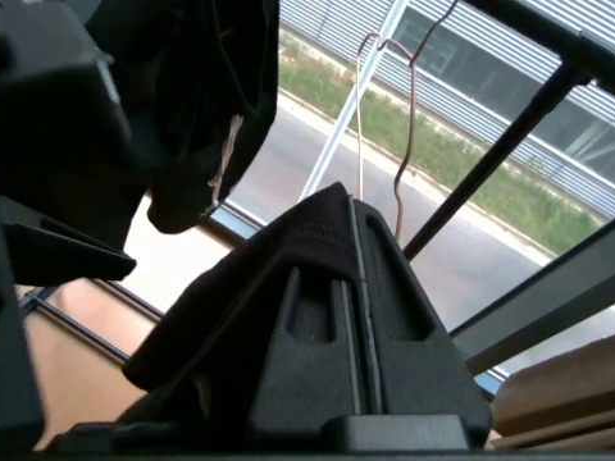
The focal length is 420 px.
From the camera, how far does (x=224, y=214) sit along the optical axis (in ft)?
4.458

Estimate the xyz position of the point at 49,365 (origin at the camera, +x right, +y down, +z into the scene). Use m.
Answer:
(-0.684, 0.358, 1.092)

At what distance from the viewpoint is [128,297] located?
1257mm

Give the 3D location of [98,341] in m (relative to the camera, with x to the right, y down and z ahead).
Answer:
(-0.589, 0.312, 1.162)

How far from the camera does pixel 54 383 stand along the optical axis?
3.515ft

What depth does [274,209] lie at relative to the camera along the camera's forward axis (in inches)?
48.76

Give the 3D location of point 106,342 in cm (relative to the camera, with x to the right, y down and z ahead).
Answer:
(-56.5, 31.6, 116.5)

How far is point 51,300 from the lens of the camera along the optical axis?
1.182m

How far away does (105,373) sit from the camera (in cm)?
112.4

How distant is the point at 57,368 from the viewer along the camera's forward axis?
1.094 m

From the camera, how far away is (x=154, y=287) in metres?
1.295

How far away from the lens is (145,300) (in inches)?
49.73
